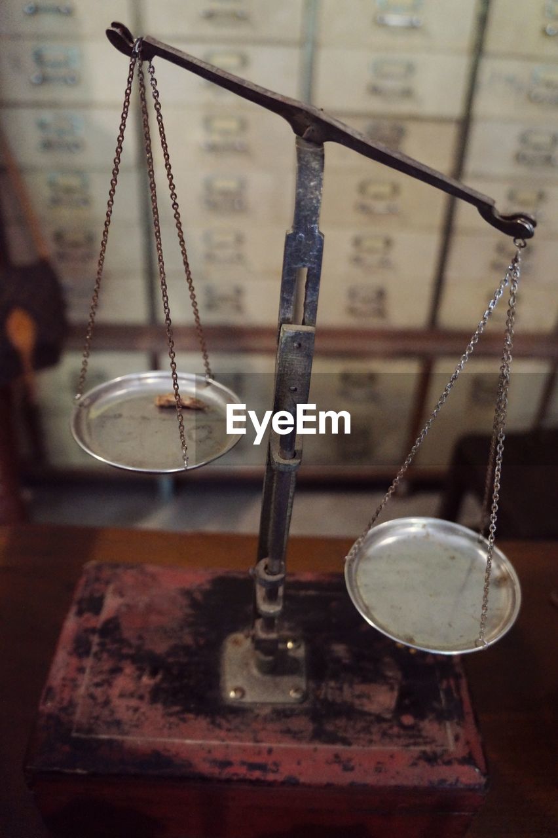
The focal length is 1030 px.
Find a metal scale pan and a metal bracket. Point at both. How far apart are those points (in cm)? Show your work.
Metal scale pan: pixel (431, 585), depth ≈ 53.6 cm
Metal bracket: pixel (260, 681), depth ≈ 54.4 cm
Gap across the image ≈ 10.3 cm
Depth gap = 54.4 - 53.6 = 0.8 cm
Straight-line distance = √(gap across the image² + depth gap²) = √(10.3² + 0.8²) = 10.3 cm
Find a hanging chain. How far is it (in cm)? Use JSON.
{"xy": [161, 257], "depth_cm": 47.2}
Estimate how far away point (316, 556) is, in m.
0.664
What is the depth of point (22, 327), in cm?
79.5
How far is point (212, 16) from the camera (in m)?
0.766
